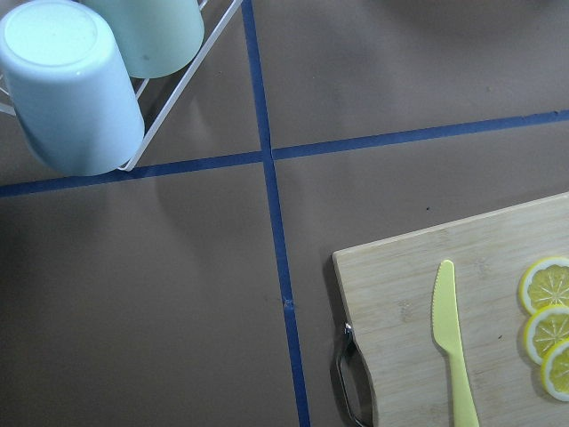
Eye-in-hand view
[request] I need the actual distance from the surface at (203, 113) to the surface at (52, 180), not the on-screen one.
[reply] 14.4 cm
[request] What's the distance to the surface at (52, 180) from the camera position?
[reply] 36.1 cm
[request] what is distance between the surface at (2, 291) and the surface at (358, 62)
[reply] 37.2 cm
[request] I need to know which of the surface at (180, 52) and the surface at (358, 62) is farther from the camera.
[reply] The surface at (358, 62)
[request] Is the surface at (203, 113) less than 80 cm away from where the picture was taken?
[reply] Yes
[request] Distance of the surface at (339, 339) from the lens?
[reply] 36.9 cm
[request] Tell me how far into the scene the surface at (181, 401) sits, measured from the camera.
[reply] 36.5 cm
[request] Please compute the straight-line distance between the surface at (180, 52) and the surface at (339, 339).
[reply] 26.5 cm
